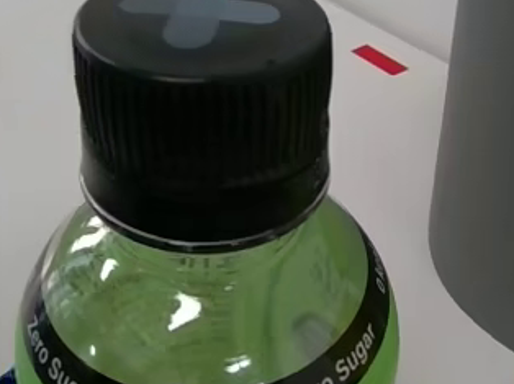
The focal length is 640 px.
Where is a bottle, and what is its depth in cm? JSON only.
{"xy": [208, 375], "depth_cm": 8.1}
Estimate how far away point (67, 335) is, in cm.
8.5
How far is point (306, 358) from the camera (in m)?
0.085
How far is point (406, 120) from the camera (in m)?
0.432
